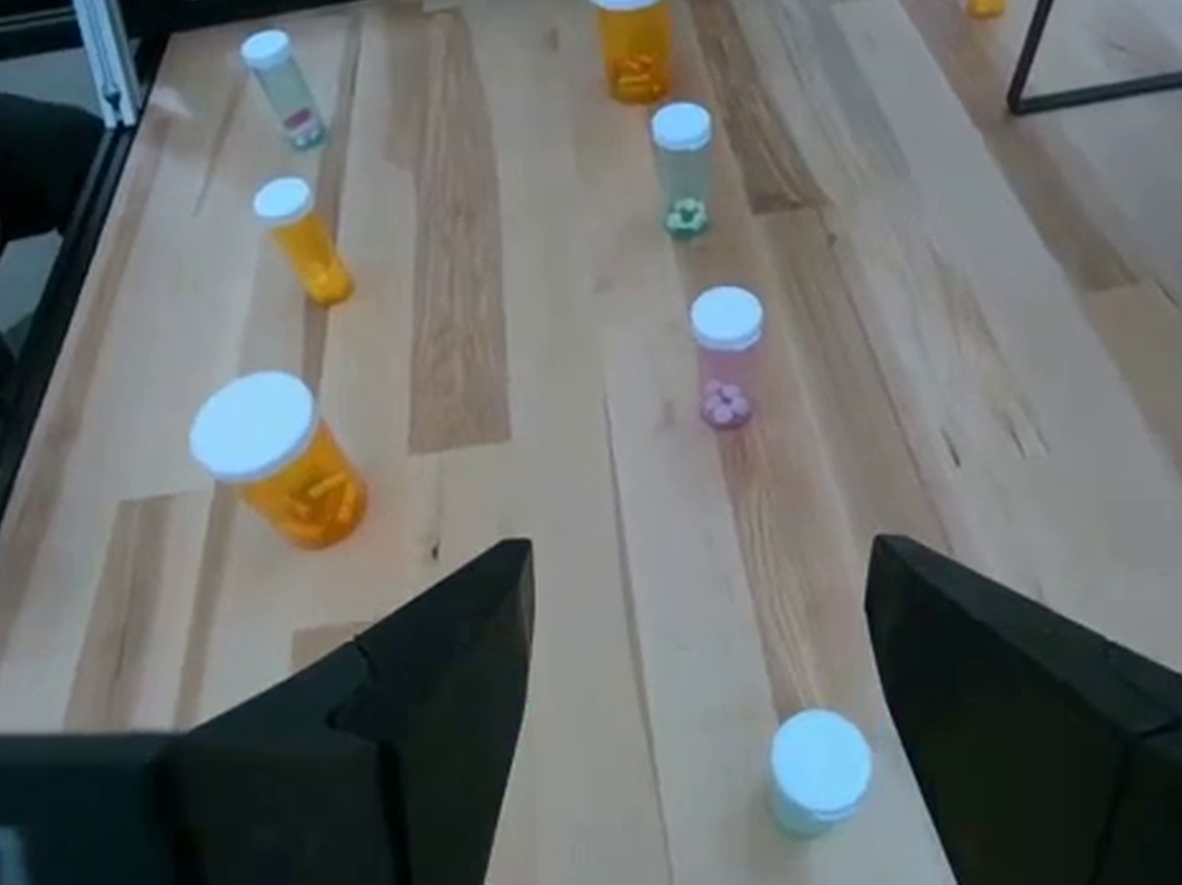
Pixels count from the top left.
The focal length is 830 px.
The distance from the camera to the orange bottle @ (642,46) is 46 centimeters.
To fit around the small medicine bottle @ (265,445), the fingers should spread 4 centimeters.
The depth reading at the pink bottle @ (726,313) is 31 centimeters.
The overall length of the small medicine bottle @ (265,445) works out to 8 centimeters.
